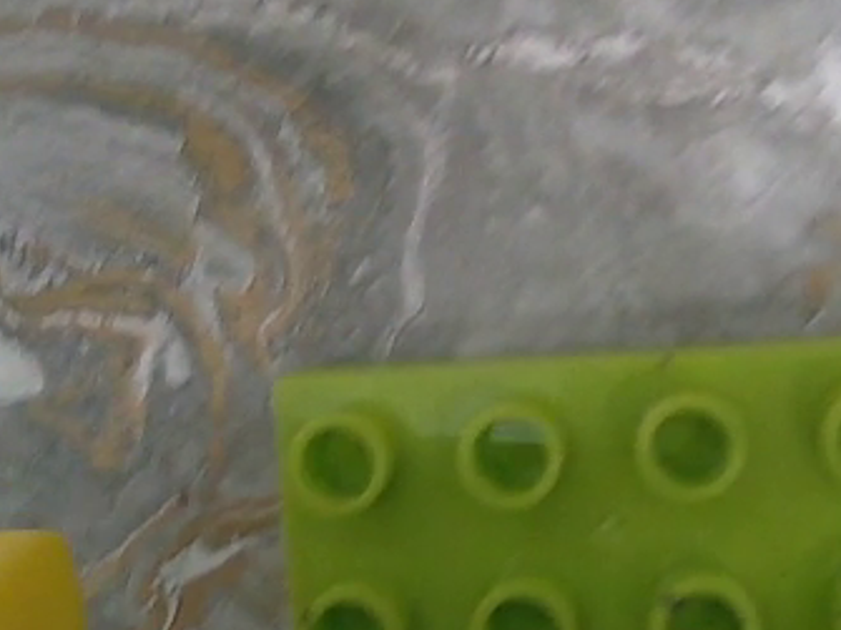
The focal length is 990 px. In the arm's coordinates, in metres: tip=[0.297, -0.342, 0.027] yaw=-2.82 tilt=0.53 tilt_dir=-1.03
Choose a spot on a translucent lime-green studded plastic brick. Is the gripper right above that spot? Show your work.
Translucent lime-green studded plastic brick: at (729, 518)
Where the gripper would land: (540, 587)
Gap right in the picture ≈ 0.017 m
Gap up in the picture ≈ 0.007 m
Picture right, in the arm's axes = (cos(yaw), sin(yaw)) = (cos(-2.82), sin(-2.82)) = (-0.949, -0.316)
Picture up, in the arm's axes = (-sin(yaw), cos(yaw)) = (0.316, -0.949)
Move = gap right × picture right + gap up × picture up = 0.017 × (-0.949, -0.316) + 0.007 × (0.316, -0.949) = (-0.014, -0.012) m
Target = tip + move = (0.297, -0.342) + (-0.014, -0.012) = (0.283, -0.354) m
Length of the move = √((-0.014)² + (-0.012)²) = 0.018 m
Lined up (within 0.02 m)? 0.018 < 0.02, so yes
